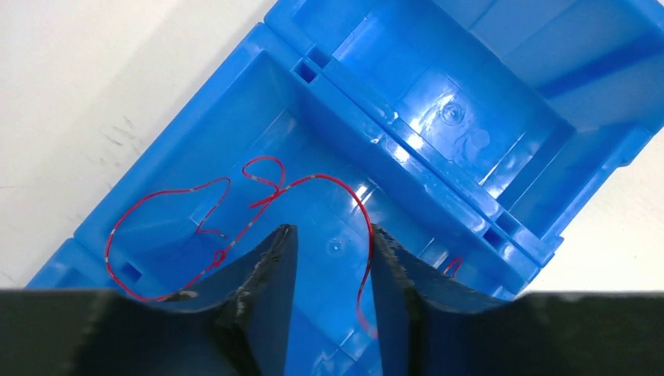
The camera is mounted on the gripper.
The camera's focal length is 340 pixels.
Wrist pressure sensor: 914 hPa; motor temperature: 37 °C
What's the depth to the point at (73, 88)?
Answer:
29.0cm
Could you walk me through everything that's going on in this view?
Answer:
Two dark gripper fingers reach in from the bottom of the view over a blue plastic bin. A thin red cord or wire lies in loops inside the bin, and part of it passes by one of the fingers. Another blue bin sits next to it, and a pale surface shows around them.
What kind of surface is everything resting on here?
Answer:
The bins are on a pale, whitish surface with a few faint marks.
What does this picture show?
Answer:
It shows a robot's dark gripper fingers over a blue plastic bin that has a thin, looping red cord in it.
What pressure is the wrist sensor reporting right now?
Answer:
The wrist pressure sensor reads 914 hPa.
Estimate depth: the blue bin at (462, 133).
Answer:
29.1cm
